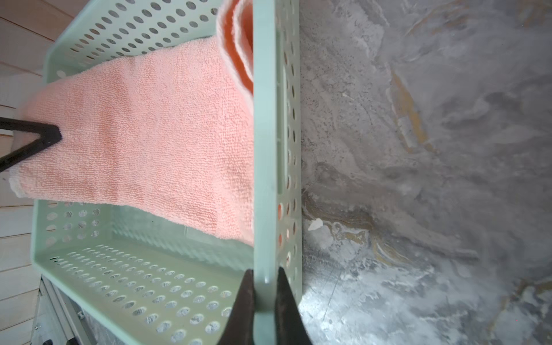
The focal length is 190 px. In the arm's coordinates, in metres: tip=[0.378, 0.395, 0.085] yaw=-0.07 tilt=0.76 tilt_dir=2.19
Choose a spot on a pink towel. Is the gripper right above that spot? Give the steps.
Pink towel: at (150, 134)
Spot straight below the gripper: (303, 247)
Offset right in the picture ≈ -0.162 m
Offset up in the picture ≈ 0.098 m
Picture right, in the arm's axes = (cos(yaw), sin(yaw)) = (cos(-0.07), sin(-0.07)) = (0.998, -0.070)
Picture up, in the arm's axes = (-sin(yaw), cos(yaw)) = (0.070, 0.998)
Move = offset right · picture right + offset up · picture up = -0.162 · (0.998, -0.070) + 0.098 · (0.070, 0.998) = (-0.155, 0.109) m
Goal = tip + move = (0.378, 0.395) + (-0.155, 0.109) = (0.223, 0.504) m
Distance to move = √((-0.155)² + 0.109²) = 0.189 m
Lined up (within 0.02 m)? 0.189 ≥ 0.02, so no
